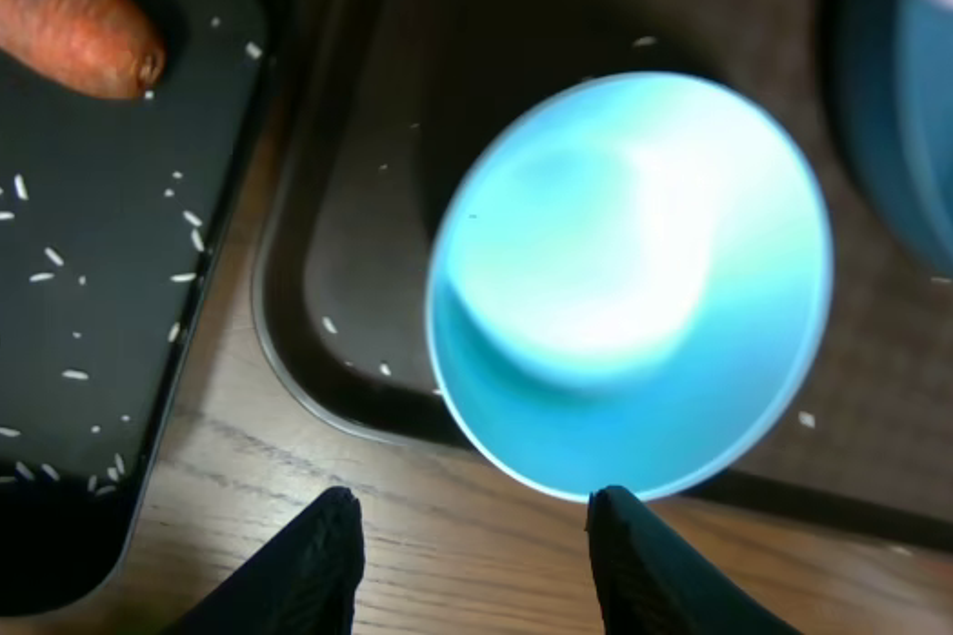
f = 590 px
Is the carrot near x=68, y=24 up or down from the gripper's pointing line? up
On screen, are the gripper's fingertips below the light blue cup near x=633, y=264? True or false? true
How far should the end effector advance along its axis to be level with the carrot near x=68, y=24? 79 millimetres
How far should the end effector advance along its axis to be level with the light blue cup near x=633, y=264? 124 millimetres
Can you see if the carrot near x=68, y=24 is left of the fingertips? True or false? true
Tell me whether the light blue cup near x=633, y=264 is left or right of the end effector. right
